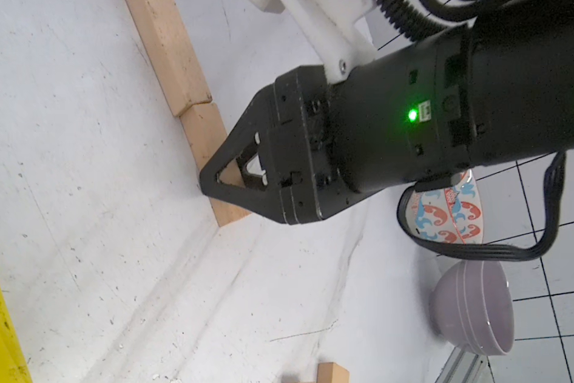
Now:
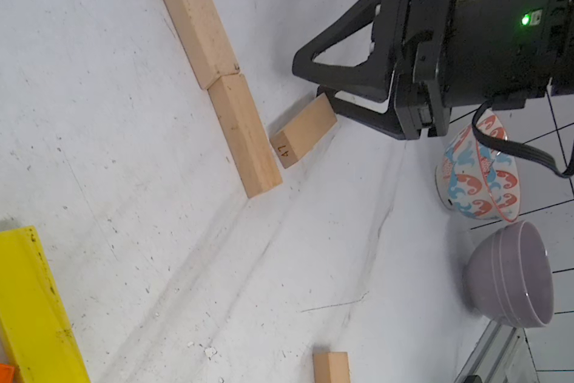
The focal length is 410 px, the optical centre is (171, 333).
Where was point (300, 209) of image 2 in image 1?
[271, 237]
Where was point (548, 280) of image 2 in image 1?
[508, 309]
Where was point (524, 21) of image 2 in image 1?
moved
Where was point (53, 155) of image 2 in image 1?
[14, 181]
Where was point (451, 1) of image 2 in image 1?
moved
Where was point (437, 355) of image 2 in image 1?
[404, 382]
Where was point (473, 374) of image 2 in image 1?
out of view
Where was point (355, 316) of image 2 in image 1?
[324, 344]
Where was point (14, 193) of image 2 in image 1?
out of view
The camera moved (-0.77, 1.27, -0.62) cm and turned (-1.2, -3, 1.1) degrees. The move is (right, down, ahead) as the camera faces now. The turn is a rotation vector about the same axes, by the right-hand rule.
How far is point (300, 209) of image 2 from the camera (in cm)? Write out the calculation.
Match in image 1: (271, 237)
Lens distortion: small, but non-square pixels can throw off triangulation
Depth by eye ≈ 32.3 cm
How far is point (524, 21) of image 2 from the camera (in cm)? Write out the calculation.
Match in image 1: it moved, so can't triangulate
Depth by eye ≈ 23.3 cm
